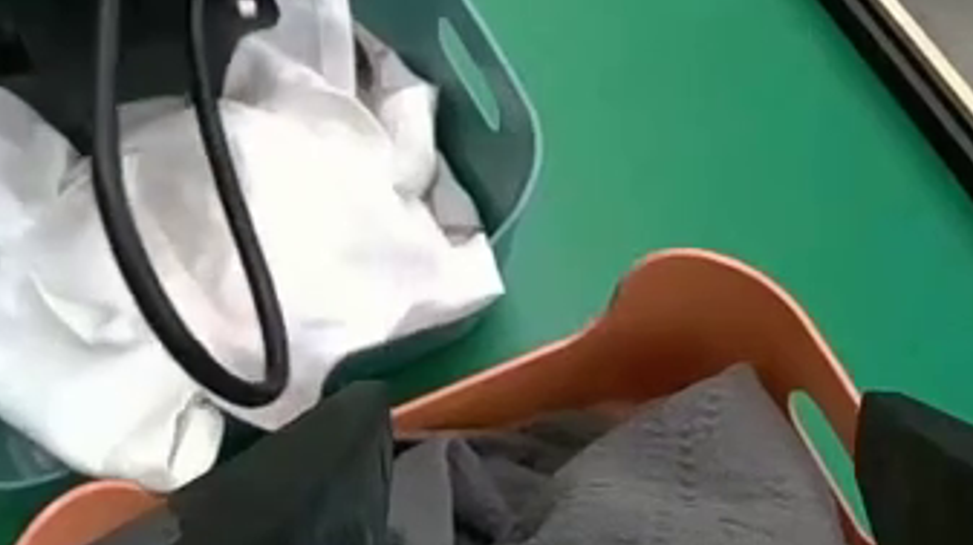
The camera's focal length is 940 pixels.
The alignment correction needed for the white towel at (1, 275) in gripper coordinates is 20.7 centimetres to the left and 6.5 centimetres down.
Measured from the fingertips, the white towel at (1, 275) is 30.7 centimetres away.
